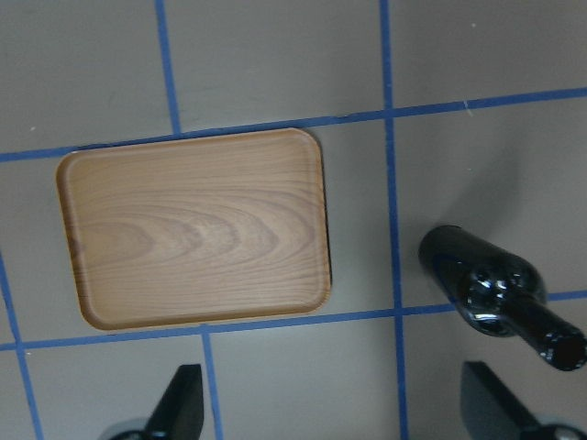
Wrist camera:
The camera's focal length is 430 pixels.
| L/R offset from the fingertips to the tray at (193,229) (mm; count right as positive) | -139 |
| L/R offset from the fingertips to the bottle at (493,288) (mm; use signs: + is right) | 147 |
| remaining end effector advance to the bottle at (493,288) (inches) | 7.3 |
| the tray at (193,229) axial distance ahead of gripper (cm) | 35.4 |
